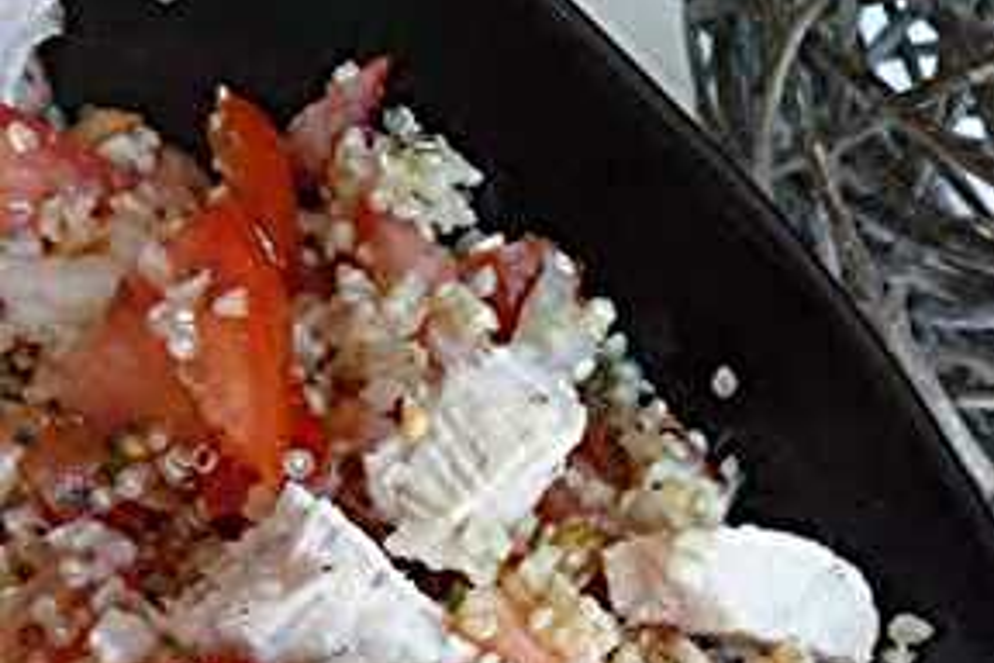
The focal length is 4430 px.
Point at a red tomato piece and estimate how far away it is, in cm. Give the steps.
Pixel: (239, 336)
Opposite edges: (215, 202), (264, 478)
Apparent span = sqrt((264 - 215)^2 + (478 - 202)^2) = 280 px
True span ≈ 2.5 cm
Depth = focal length * true span / apparent span = 4430 * 2.5 / 280 = 39.6 cm
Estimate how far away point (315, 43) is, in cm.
41.3
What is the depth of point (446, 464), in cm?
39.0
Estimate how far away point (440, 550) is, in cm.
39.0
